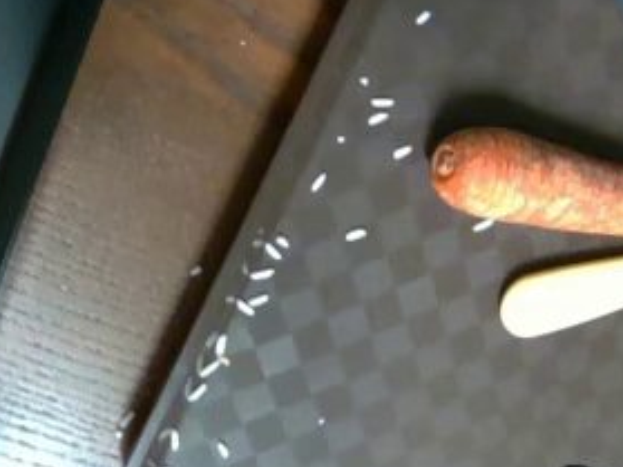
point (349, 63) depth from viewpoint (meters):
0.215
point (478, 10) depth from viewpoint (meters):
0.225
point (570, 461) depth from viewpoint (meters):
0.284
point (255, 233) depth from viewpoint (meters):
0.217
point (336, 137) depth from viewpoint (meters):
0.220
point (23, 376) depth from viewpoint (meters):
0.210
